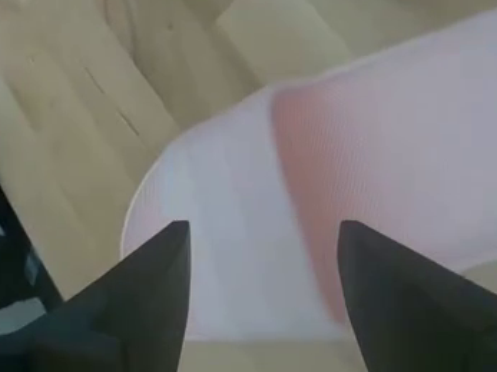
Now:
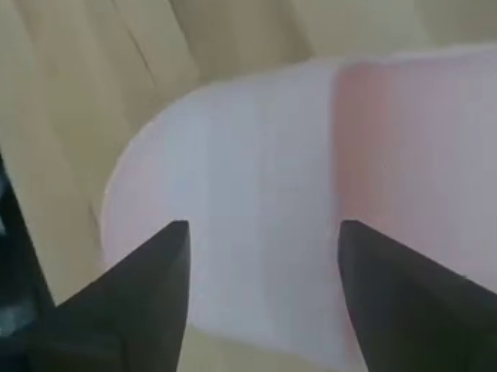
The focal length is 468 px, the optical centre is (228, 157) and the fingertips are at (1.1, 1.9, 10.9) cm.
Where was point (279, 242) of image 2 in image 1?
[261, 242]
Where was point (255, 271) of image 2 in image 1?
[250, 272]
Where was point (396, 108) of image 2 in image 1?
[328, 114]
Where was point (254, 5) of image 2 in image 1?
[210, 60]
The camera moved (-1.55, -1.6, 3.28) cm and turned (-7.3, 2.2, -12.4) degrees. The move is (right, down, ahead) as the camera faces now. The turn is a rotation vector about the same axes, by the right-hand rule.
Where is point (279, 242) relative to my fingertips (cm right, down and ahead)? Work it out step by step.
Same point in image 1: (261, 242)
Lens distortion: small
Corrected for the turn = (261, 242) rotated by (7.3, -2.2, 12.4) degrees = (230, 185)
Parallax in y = 185 − 242 = -57 px
Pixels from centre = 185 − 157 = 28 px
Depth = (focal length × move down − pixels from centre × move ahead) / parallax = (468 × (-1.6) − 28 × 3.28) / (-57) = (-748.8 − 91.84) / (-57) = -840.64 / (-57) = 14.7 cm
Right of the camera = (x − centre x) × depth / focal length = (279 − 228) × 14.7 / 468 = 1.6 cm
Down from the camera = (y − centre y) × depth / focal length = (242 − 157) × 14.7 / 468 = 2.7 cm
Offset = (right, down, depth) − fingertips = (1.6, 2.7, 14.7) − (1.1, 1.9, 10.9) = (0.5, 0.8, 3.8) cm
Would the fingertips close on that exact spot? no
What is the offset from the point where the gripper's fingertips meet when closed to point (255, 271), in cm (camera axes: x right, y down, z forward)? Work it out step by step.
Same point in image 1: (250, 272)
Lens distortion: small
Corrected for the turn = (250, 272) rotated by (7.3, -2.2, 12.4) degrees = (214, 211)
Parallax in y = 211 − 271 = -60 px
Pixels from centre = 211 − 157 = 54 px
Depth = (focal length × move down − pixels from centre × move ahead) / parallax = (468 × (-1.6) − 54 × 3.28) / (-60) = (-748.8 − 177.12) / (-60) = -925.92 / (-60) = 15.4 cm
Right of the camera = (x − centre x) × depth / focal length = (255 − 228) × 15.4 / 468 = 0.9 cm
Down from the camera = (y − centre y) × depth / focal length = (271 − 157) × 15.4 / 468 = 3.8 cm
Offset = (right, down, depth) − fingertips = (0.9, 3.8, 15.4) − (1.1, 1.9, 10.9) = (-0.2, 1.9, 4.5) cm
Would the fingertips close on that exact spot? no
